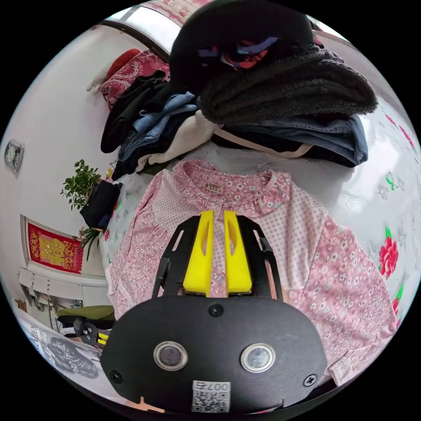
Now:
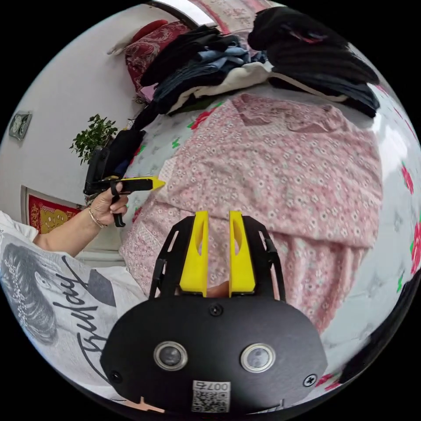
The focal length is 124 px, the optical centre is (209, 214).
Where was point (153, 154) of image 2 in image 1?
[124, 218]
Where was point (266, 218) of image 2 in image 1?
hidden
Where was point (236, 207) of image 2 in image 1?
hidden
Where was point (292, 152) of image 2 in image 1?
hidden
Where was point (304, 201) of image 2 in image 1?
hidden
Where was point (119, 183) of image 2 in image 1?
moved
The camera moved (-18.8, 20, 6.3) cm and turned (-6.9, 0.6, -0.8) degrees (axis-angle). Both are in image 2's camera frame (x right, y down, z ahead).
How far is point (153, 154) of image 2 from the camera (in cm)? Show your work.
Same point in image 1: (124, 218)
Lens distortion: too large to triangulate
Estimated depth ≈ 45.2 cm
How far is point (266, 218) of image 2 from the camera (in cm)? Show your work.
Same point in image 1: hidden, so can't triangulate
Estimated depth ≈ 18.5 cm
